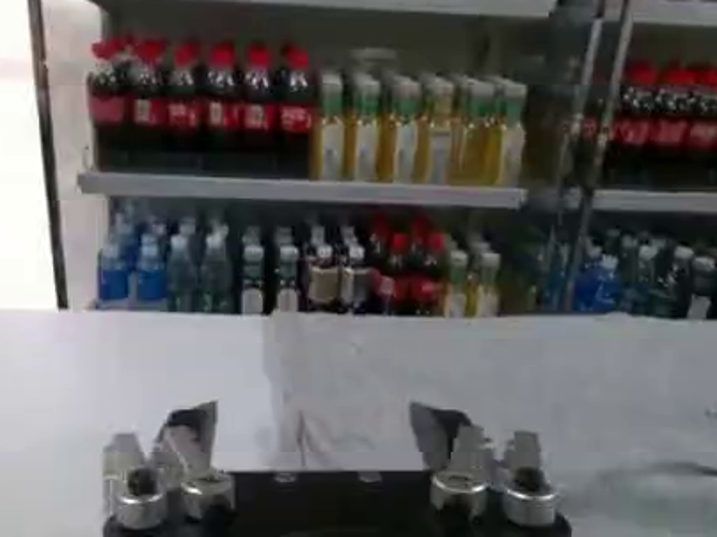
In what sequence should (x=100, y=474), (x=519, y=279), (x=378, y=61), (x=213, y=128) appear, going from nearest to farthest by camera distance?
(x=100, y=474)
(x=213, y=128)
(x=519, y=279)
(x=378, y=61)

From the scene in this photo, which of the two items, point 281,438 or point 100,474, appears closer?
point 100,474

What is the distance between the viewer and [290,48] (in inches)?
48.57

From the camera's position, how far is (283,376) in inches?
14.16

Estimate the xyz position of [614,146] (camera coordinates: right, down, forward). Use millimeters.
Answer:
(517, -250, 1276)

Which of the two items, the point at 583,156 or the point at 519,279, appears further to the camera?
the point at 519,279

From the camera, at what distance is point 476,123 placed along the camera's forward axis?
119.9 cm

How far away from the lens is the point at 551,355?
1.392 ft

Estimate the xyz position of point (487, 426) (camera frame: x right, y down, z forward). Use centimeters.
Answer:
(7.0, 8.8, 33.6)

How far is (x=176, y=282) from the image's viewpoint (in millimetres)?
1173

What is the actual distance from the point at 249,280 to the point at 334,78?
0.439 m

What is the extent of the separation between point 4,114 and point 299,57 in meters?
0.995

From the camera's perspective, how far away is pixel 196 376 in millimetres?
348

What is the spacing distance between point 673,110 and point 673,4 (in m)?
0.205

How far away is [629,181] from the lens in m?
1.306

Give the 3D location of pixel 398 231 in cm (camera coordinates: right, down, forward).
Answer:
(8.1, -8.0, 129.5)

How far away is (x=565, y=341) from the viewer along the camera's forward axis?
447mm

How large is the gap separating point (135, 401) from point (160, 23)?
1220 millimetres

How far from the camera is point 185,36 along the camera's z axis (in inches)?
51.93

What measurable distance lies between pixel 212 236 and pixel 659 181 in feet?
3.089

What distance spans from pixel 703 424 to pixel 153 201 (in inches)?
47.43

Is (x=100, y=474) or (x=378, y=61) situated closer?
(x=100, y=474)

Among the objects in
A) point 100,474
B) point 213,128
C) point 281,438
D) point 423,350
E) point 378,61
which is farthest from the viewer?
point 378,61
